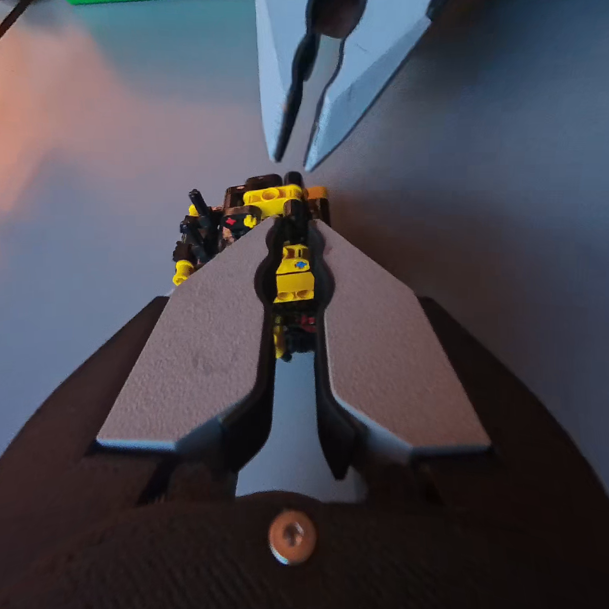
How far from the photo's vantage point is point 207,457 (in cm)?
7.0

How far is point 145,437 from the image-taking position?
68 millimetres

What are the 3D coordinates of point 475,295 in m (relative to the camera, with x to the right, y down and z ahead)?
(0.075, -0.006, 0.176)

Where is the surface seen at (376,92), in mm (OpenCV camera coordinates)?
(26, -77, 134)

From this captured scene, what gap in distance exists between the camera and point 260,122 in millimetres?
243

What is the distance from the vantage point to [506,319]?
17.0 centimetres

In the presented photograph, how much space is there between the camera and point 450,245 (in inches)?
7.33

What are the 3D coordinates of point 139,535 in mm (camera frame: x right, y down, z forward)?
(-21, 28, 53)

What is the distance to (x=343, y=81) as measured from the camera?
0.129 meters

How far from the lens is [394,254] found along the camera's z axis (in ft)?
0.626

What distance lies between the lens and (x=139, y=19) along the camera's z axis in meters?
0.322

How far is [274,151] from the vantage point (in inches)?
5.65
